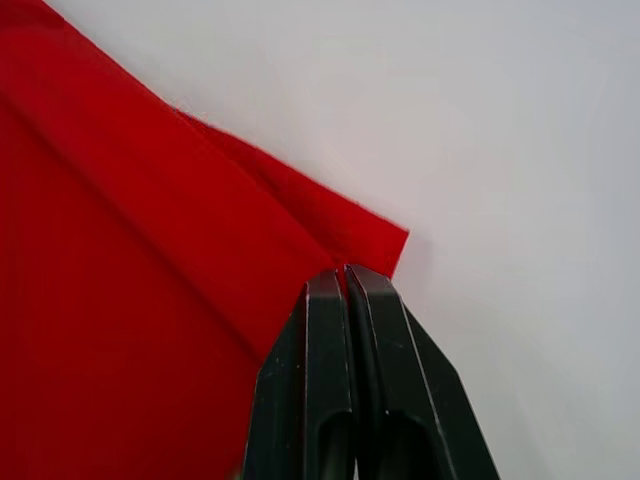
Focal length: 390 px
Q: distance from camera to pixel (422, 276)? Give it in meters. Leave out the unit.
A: 0.11
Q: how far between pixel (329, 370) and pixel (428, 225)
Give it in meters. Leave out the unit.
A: 0.07
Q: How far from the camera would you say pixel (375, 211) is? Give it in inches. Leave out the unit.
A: 5
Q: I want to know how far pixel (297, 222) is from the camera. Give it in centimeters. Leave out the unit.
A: 11
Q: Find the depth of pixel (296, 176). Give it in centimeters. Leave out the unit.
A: 12
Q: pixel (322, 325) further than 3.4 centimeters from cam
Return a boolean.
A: true
